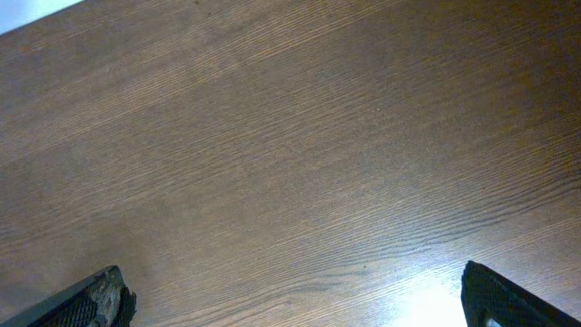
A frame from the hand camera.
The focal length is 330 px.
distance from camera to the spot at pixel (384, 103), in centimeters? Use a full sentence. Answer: The range from the camera to the spot at pixel (384, 103) is 37.7 centimeters.
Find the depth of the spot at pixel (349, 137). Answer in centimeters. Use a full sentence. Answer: The spot at pixel (349, 137) appears at a camera distance of 37.7 centimeters.
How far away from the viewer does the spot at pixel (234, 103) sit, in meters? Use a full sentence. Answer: From where the picture was taken, the spot at pixel (234, 103) is about 0.378 meters away.
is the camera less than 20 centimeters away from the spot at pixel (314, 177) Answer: no
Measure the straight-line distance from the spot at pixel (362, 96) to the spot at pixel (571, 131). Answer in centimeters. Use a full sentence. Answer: The distance separating the spot at pixel (362, 96) and the spot at pixel (571, 131) is roughly 24.0 centimeters.
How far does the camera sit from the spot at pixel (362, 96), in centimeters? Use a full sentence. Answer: In this image, the depth of the spot at pixel (362, 96) is roughly 37.8 centimeters.
